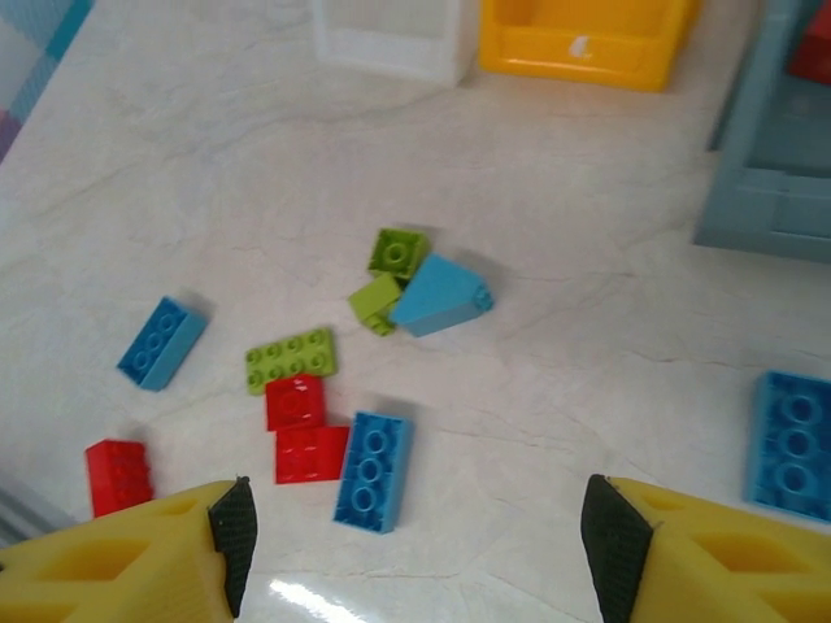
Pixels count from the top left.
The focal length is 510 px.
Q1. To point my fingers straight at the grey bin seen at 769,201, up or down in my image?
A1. up

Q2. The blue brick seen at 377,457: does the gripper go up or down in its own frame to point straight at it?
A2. down

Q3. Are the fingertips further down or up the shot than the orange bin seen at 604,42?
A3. Down

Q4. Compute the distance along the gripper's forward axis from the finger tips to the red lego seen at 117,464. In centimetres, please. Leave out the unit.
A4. 19

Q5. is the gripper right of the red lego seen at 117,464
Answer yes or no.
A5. Yes

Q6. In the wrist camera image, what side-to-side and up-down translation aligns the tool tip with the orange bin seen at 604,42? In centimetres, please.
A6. right: 11, then up: 8

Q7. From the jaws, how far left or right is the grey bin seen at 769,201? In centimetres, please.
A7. right: 16

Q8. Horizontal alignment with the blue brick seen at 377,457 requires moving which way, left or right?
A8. left

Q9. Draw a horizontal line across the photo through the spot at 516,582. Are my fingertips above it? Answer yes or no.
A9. Yes

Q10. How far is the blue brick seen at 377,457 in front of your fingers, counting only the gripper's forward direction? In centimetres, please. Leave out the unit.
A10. 16

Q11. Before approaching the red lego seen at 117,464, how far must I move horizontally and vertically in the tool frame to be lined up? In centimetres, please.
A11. left: 20, then down: 17

